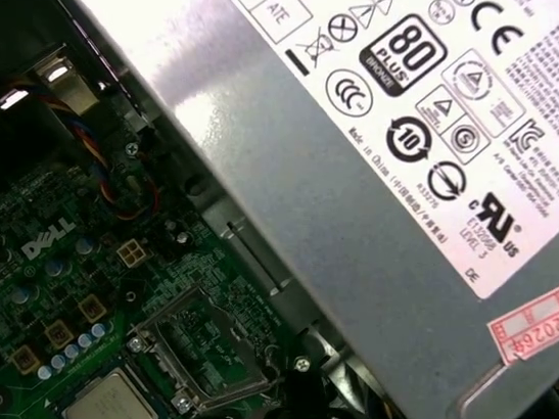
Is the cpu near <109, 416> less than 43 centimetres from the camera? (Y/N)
Y
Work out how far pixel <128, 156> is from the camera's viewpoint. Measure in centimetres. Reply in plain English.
The distance between the lens and pixel <128, 156> is 20 centimetres.
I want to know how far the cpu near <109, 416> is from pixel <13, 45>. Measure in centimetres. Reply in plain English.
Measured in 3D, the distance from the cpu near <109, 416> to pixel <13, 45> is 16 centimetres.
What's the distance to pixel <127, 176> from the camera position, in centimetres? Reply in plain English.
The estimated depth of pixel <127, 176> from the camera is 20 centimetres.
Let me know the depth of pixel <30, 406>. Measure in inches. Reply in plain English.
Relative to the camera, pixel <30, 406> sits at a depth of 7 inches.
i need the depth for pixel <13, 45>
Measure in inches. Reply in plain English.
The camera is separated from pixel <13, 45> by 6 inches.
